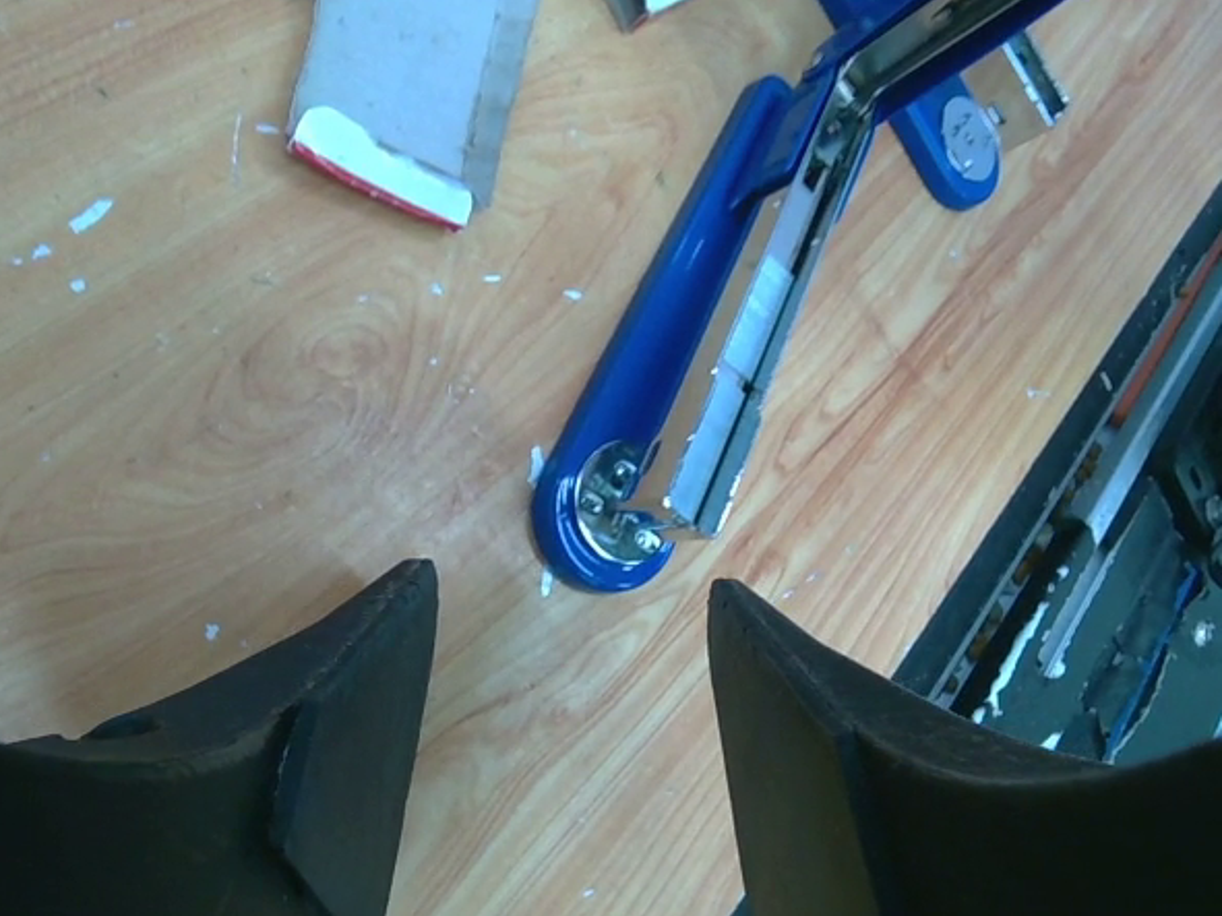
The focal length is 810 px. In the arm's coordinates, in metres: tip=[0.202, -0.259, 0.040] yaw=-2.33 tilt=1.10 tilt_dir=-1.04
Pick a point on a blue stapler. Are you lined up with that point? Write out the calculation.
Blue stapler: at (646, 466)
Spot straight below the gripper: (495, 591)
Gap right in the picture ~ 0.028 m
Gap up in the picture ~ 0.028 m
Picture right, in the arm's axes = (cos(yaw), sin(yaw)) = (cos(-2.33), sin(-2.33)) = (-0.688, -0.725)
Picture up, in the arm's axes = (-sin(yaw), cos(yaw)) = (0.725, -0.688)
Move = gap right * picture right + gap up * picture up = 0.028 * (-0.688, -0.725) + 0.028 * (0.725, -0.688) = (0.001, -0.040) m
Goal = tip + move = (0.202, -0.259) + (0.001, -0.040) = (0.203, -0.299) m
Length of the move = sqrt(0.001**2 + (-0.040)**2) = 0.040 m
Lined up (within 0.02 m)? 0.040 >= 0.02, so no
